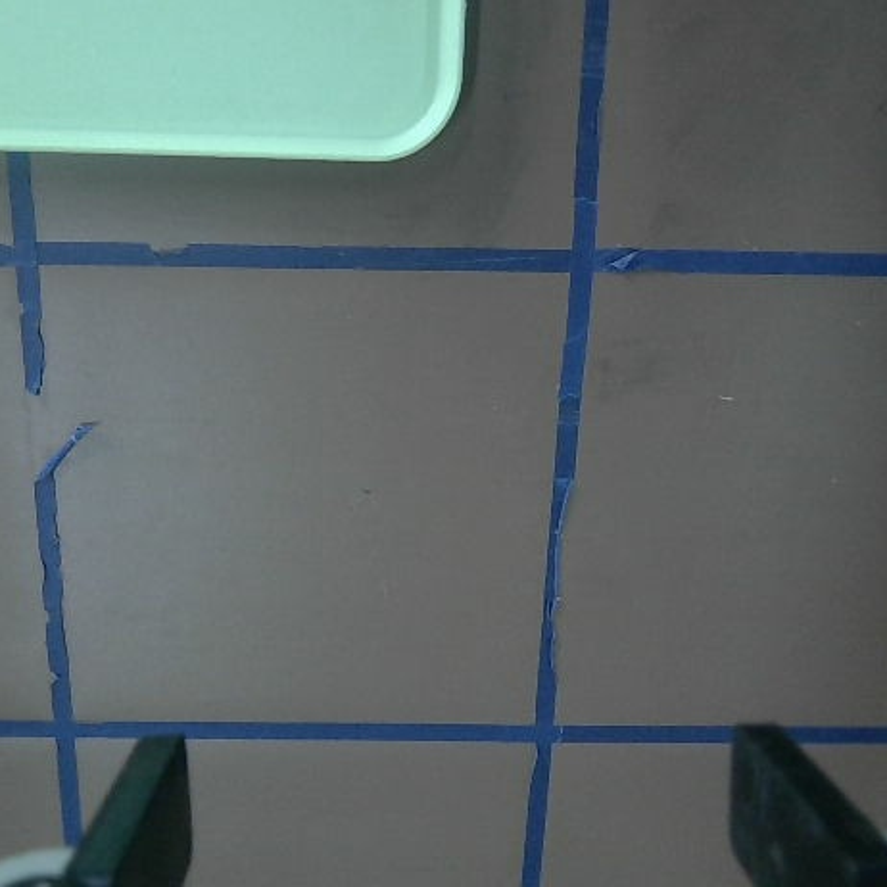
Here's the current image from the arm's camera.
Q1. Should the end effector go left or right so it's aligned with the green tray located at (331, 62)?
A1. left

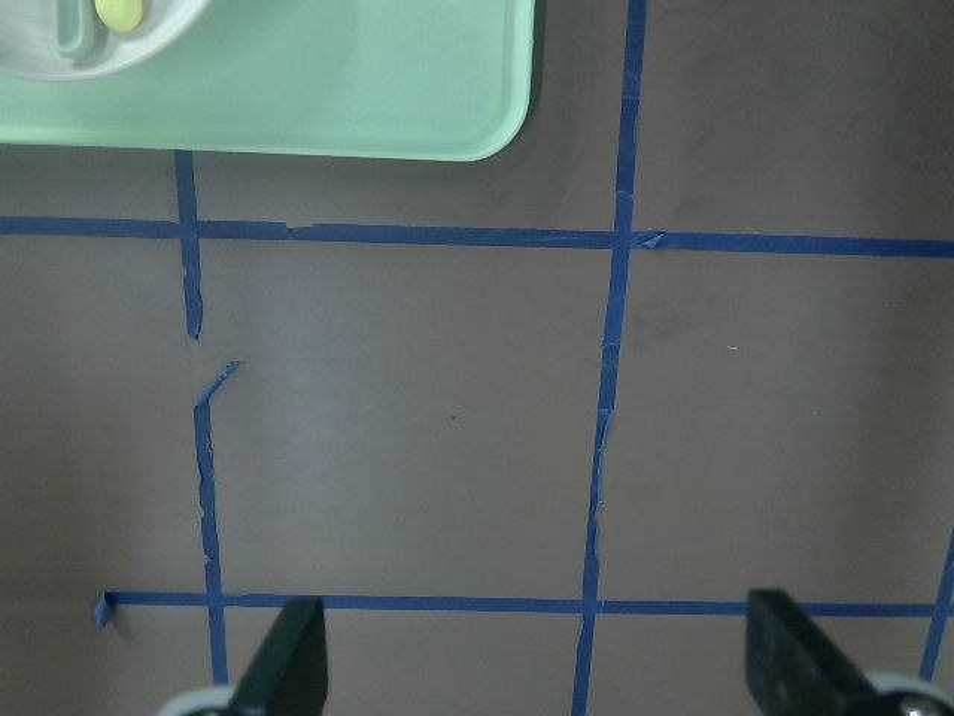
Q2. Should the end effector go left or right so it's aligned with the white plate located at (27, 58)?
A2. left

